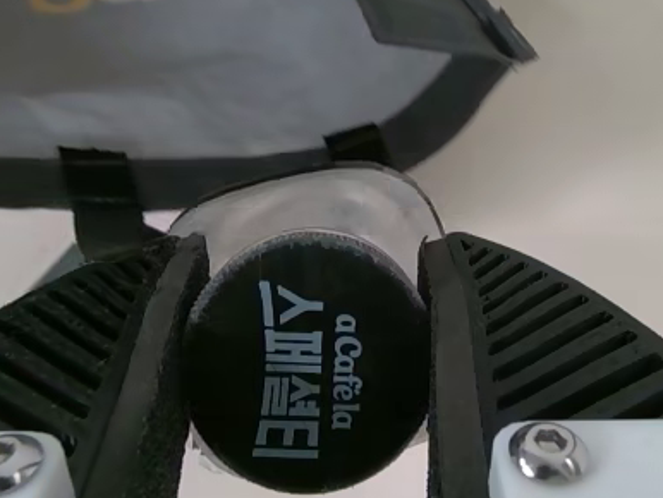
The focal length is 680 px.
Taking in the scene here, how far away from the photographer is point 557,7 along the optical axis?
0.400m

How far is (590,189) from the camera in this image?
37.4 centimetres

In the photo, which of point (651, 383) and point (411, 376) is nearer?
point (651, 383)

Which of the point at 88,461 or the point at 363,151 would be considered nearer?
the point at 88,461

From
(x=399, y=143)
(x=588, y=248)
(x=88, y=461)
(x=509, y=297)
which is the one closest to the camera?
(x=88, y=461)

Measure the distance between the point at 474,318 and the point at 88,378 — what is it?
0.050m

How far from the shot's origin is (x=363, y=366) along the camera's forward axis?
3.96 inches

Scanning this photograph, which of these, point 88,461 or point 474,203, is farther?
point 474,203

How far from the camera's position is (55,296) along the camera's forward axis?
10.0 cm

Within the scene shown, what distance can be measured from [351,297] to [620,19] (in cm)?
37.0

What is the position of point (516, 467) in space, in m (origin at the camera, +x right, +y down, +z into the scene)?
(0.017, 0.020, 0.064)

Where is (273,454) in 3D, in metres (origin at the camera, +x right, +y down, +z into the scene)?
(-0.008, 0.030, 0.103)

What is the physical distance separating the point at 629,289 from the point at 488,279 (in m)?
0.293

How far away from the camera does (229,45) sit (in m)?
0.381

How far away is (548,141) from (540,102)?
25 mm

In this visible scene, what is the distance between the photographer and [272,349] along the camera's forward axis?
10.1cm

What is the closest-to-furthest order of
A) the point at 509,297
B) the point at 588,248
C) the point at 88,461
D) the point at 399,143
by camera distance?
1. the point at 88,461
2. the point at 509,297
3. the point at 399,143
4. the point at 588,248

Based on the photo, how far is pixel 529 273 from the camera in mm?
102

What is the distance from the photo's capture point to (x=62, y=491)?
0.216 ft

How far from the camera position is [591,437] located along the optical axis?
66 millimetres

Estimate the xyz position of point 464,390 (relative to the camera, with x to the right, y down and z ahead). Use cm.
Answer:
(1.6, 1.6, 7.9)

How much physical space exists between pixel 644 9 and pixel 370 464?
386 mm

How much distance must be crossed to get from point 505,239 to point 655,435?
31.8 cm
